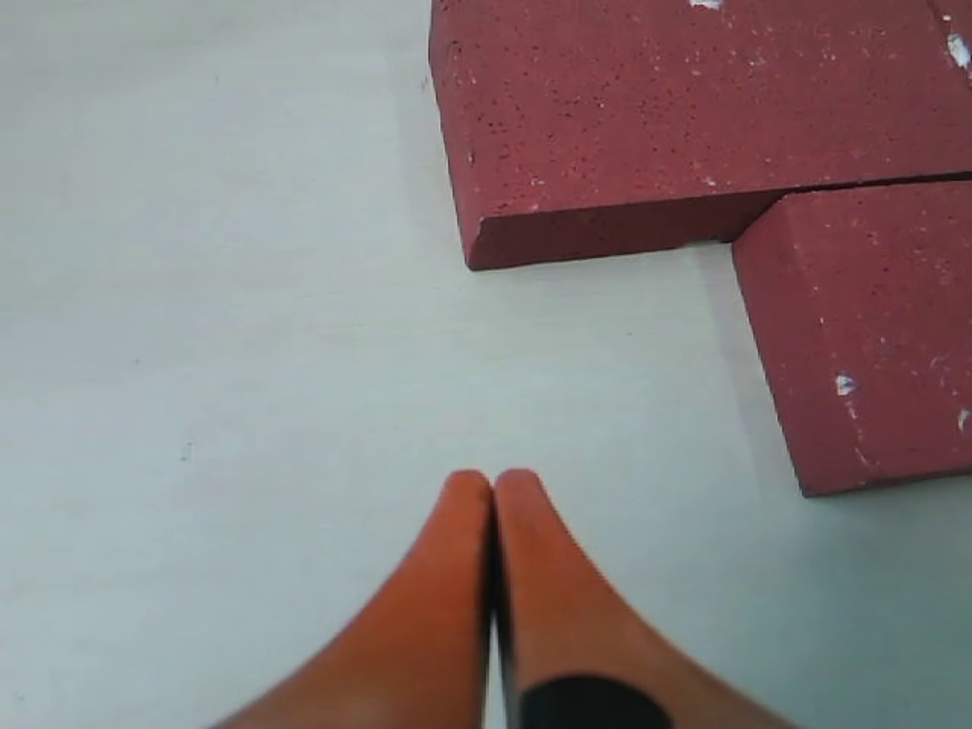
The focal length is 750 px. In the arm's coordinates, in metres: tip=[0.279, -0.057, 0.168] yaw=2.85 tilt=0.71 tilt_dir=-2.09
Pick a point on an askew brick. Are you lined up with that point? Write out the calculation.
Askew brick: pixel (855, 277)
Spot straight below the gripper: (398, 561)
Error right in the image ≈ 0.172 m
Error up in the image ≈ 0.109 m
Image right, in the arm's axes = (cos(yaw), sin(yaw)) = (cos(2.85), sin(2.85)) = (-0.958, 0.287)
Image up, in the arm's axes = (-sin(yaw), cos(yaw)) = (-0.287, -0.958)
Move = error right × image right + error up × image up = 0.172 × (-0.958, 0.287) + 0.109 × (-0.287, -0.958) = (-0.196, -0.055) m
New position = tip + move = (0.279, -0.057) + (-0.196, -0.055) = (0.083, -0.112) m
Distance to move = √((-0.196)² + (-0.055)²) = 0.204 m
Lined up (within 0.02 m)? 0.204 ≥ 0.02, so no
